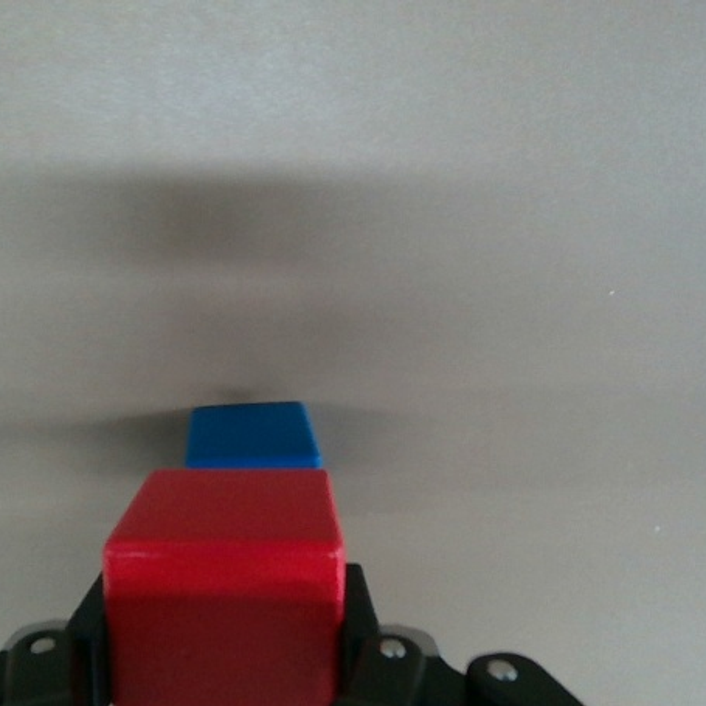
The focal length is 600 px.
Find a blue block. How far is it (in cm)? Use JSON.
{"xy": [244, 435], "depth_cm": 23.2}
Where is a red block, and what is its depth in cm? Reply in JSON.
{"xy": [227, 559], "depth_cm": 12.7}
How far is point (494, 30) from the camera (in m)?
0.213
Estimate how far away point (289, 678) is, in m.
0.129
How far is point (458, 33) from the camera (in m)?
0.213
